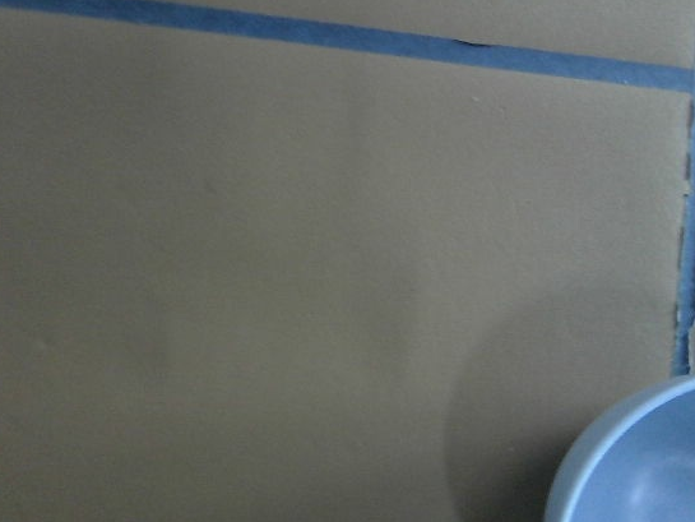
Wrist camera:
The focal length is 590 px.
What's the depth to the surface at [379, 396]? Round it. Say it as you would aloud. twenty-three centimetres
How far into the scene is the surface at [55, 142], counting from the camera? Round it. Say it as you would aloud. twenty-three centimetres
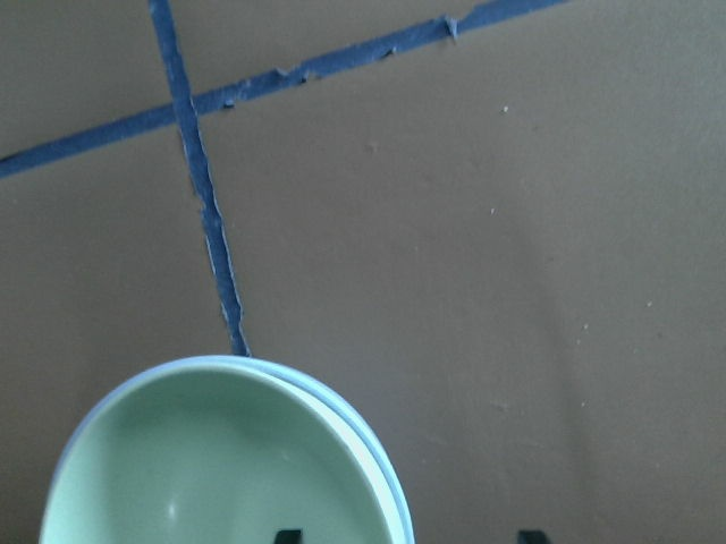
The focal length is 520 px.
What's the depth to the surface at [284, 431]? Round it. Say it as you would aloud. twenty-two centimetres
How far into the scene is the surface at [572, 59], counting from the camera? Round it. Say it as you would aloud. twenty-two centimetres
